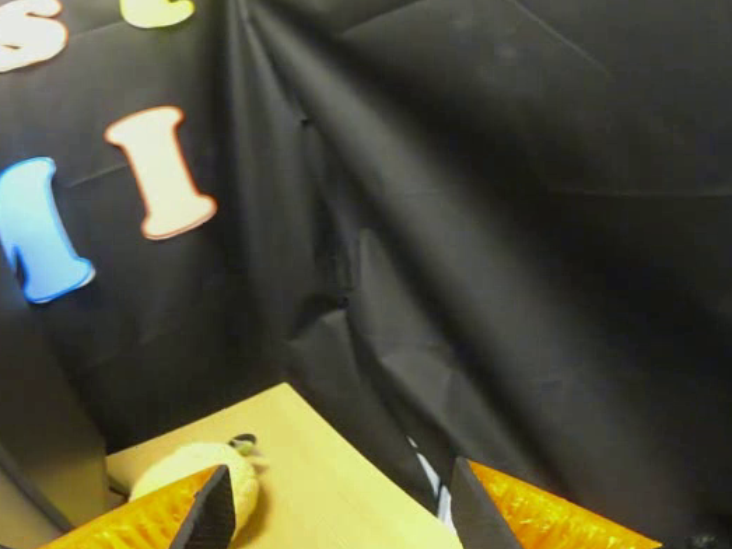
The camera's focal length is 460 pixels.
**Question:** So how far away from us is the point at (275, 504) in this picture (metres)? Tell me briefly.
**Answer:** The depth of the point at (275, 504) is 0.504 metres.

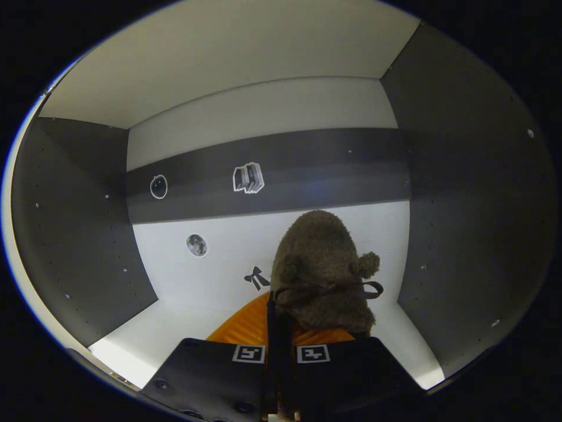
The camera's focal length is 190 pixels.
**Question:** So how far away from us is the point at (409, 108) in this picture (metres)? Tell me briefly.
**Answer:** The depth of the point at (409, 108) is 0.167 metres.

